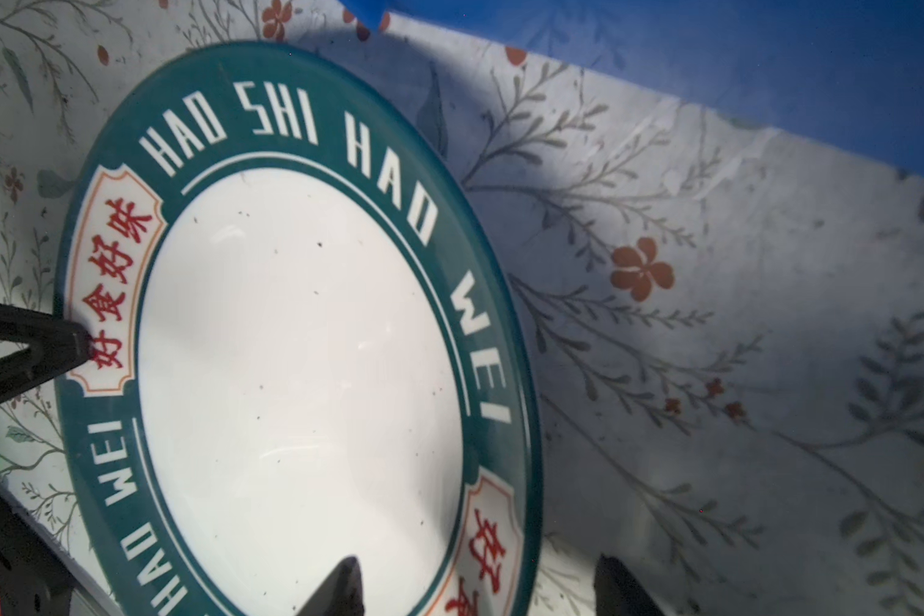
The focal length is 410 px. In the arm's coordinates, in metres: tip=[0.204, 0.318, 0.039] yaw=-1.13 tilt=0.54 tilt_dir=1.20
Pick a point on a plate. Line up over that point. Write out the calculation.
Plate: pixel (297, 370)
Spot straight below the gripper: (488, 564)
Gap right in the image ≈ -0.068 m
Gap up in the image ≈ 0.040 m
Image right, in the arm's axes = (cos(yaw), sin(yaw)) = (cos(-1.13), sin(-1.13)) = (0.427, -0.904)
Image up, in the arm's axes = (-sin(yaw), cos(yaw)) = (0.904, 0.427)
Move = gap right × image right + gap up × image up = -0.068 × (0.427, -0.904) + 0.040 × (0.904, 0.427) = (0.007, 0.079) m
Goal = tip + move = (0.204, 0.318) + (0.007, 0.079) = (0.211, 0.397) m
Distance to move = √(0.007² + 0.079²) = 0.079 m
Lined up already (within 0.02 m)? 0.079 ≥ 0.02, so no
